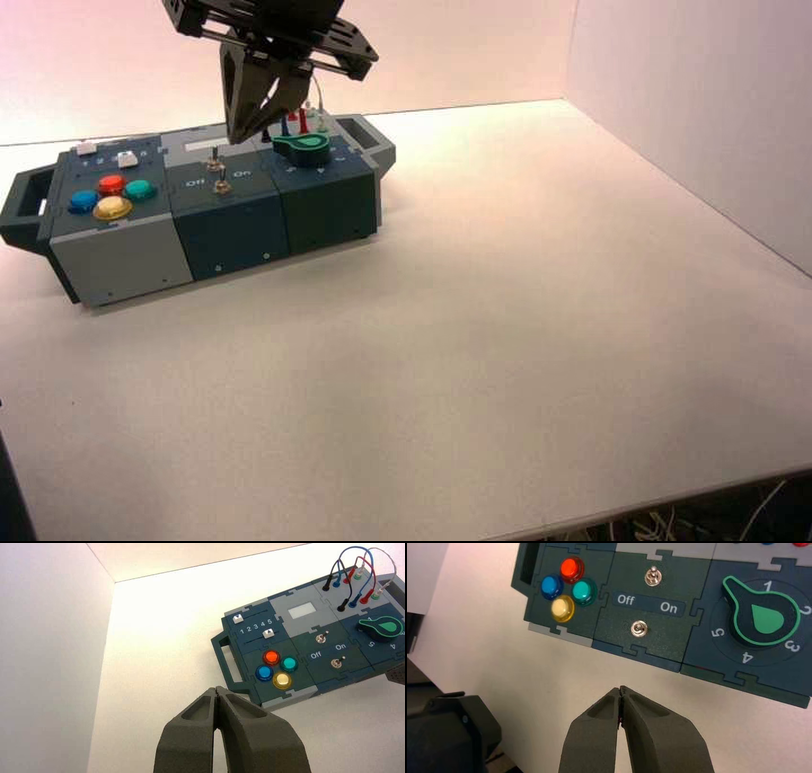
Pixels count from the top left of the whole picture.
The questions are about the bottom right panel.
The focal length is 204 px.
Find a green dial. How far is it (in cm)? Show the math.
Position in the image: (762, 615)
Opposite edges: (746, 644), (765, 591)
Size in pixels = sqrt((765 - 746)**2 + (644 - 591)**2) = 56 px
Real size ~ 4.2 cm
Depth = focal length * real size / size in pixels = 204 * 4.2 / 56 = 15.3 cm
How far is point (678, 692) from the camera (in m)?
0.28
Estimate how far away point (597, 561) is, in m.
0.23
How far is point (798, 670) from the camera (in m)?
0.16
